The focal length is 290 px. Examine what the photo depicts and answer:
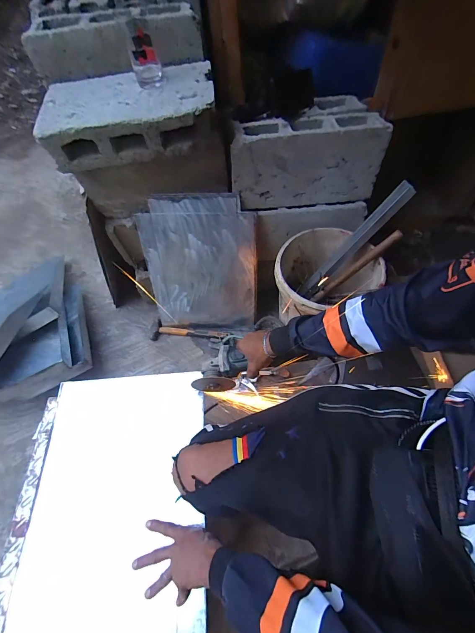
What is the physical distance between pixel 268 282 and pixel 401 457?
86.8 cm

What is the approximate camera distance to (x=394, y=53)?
0.80 meters

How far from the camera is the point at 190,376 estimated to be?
28.27 inches

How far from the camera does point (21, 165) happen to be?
1.78 meters

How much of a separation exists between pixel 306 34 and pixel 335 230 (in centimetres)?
51.3

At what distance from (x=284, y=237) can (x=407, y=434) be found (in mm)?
688

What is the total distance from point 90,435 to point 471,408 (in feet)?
2.36

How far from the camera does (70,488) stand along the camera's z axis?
0.61 meters

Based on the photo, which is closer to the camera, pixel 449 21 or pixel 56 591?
pixel 56 591

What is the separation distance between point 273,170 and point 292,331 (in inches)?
19.05

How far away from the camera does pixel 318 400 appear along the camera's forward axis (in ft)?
1.53

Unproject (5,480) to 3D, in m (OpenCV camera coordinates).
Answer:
(-0.719, 0.512, 0.892)

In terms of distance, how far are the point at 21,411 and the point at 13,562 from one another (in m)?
0.57

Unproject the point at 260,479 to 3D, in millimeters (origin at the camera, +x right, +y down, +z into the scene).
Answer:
(34, 242, 423)

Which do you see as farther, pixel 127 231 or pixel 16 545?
pixel 127 231

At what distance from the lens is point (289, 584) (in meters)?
0.31

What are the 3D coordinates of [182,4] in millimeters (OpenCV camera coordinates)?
(-123, -695, 679)

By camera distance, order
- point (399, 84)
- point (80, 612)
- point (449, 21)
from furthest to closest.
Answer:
1. point (399, 84)
2. point (449, 21)
3. point (80, 612)

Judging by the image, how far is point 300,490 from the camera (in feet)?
1.39

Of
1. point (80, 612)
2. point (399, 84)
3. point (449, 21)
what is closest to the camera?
point (80, 612)

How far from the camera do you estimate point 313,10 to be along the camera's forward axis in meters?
0.74

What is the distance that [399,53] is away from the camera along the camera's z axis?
0.80 metres

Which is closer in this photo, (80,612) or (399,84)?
(80,612)
